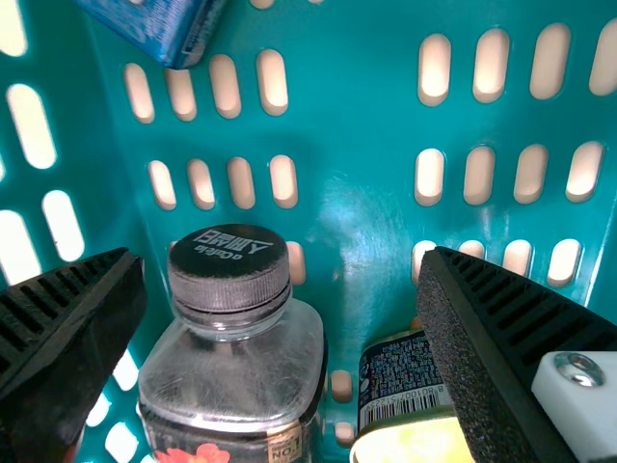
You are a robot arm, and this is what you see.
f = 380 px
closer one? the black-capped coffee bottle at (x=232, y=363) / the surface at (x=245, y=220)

The black-capped coffee bottle at (x=232, y=363).

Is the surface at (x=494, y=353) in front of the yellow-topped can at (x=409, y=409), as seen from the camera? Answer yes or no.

Yes.

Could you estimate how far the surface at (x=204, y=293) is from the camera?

About 11.5 cm.

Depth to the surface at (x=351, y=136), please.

About 13.8 cm.

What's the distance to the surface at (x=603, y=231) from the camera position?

About 14.0 cm.

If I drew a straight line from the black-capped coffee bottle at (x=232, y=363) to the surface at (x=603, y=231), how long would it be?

About 14.4 cm.

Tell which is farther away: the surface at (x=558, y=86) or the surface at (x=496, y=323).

The surface at (x=558, y=86).

